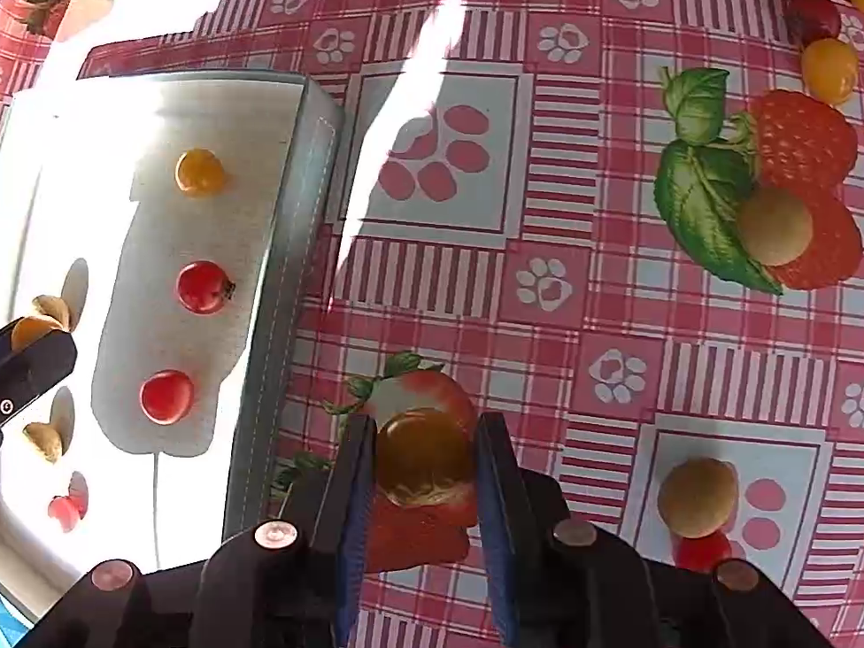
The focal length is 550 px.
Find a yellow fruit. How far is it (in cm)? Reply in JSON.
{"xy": [830, 64], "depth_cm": 14.0}
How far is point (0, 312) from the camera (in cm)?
25.4
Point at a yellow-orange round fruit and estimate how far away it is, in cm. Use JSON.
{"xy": [422, 447], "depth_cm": 11.4}
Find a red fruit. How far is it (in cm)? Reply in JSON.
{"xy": [806, 143], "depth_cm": 15.9}
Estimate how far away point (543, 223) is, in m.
0.185
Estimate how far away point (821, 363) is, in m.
0.152
